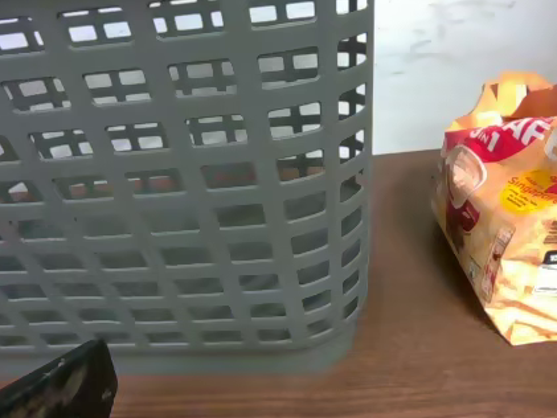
Prompt: Distance between end-effector fingertips and the orange snack bag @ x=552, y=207? Roughly is fine.
Response: 0.22 m

